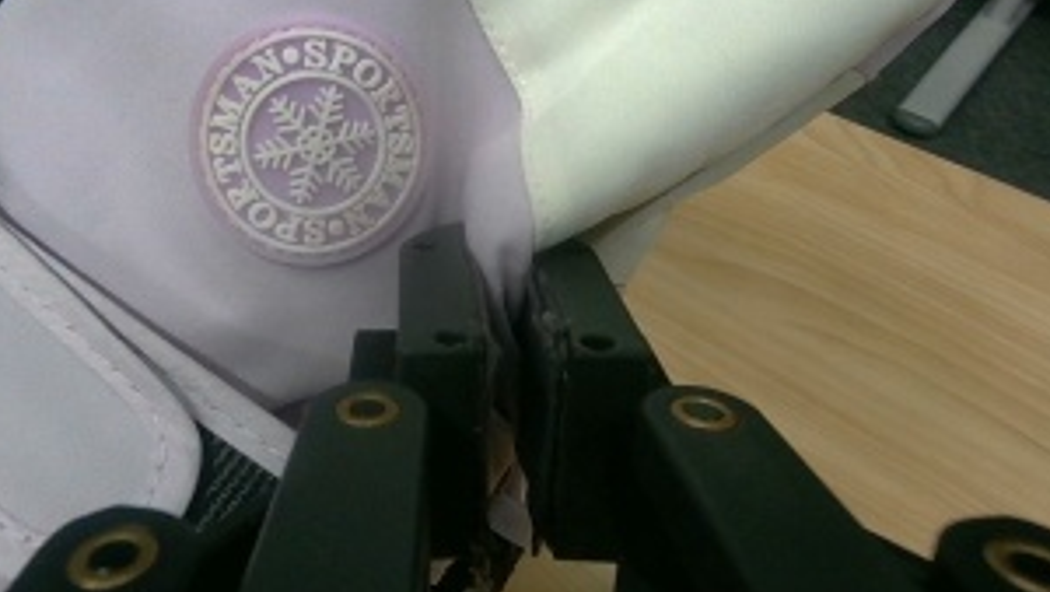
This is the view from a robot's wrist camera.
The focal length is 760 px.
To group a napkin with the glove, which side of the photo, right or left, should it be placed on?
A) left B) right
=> A) left
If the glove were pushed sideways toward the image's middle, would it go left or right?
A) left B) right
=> B) right
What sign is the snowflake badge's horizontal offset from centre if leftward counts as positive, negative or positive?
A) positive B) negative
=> A) positive
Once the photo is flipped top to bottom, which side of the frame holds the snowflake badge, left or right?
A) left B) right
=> A) left
